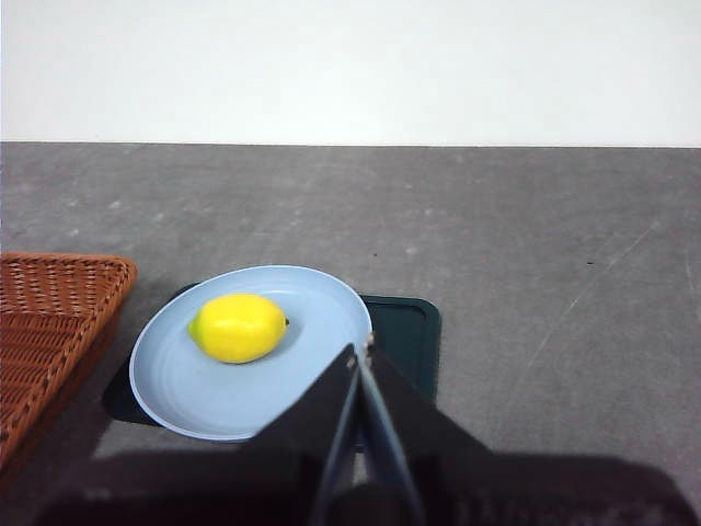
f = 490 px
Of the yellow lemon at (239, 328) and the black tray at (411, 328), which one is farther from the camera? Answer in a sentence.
Between the black tray at (411, 328) and the yellow lemon at (239, 328), the more distant from the lens is the black tray.
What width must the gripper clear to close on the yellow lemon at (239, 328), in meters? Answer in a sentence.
The yellow lemon at (239, 328) is approximately 0.055 m in width.
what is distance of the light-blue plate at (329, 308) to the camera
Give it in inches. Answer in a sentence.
The light-blue plate at (329, 308) has a depth from the camera of 18.2 in.
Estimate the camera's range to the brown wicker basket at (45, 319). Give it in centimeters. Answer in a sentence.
The estimated depth of the brown wicker basket at (45, 319) from the camera is 47.4 cm.
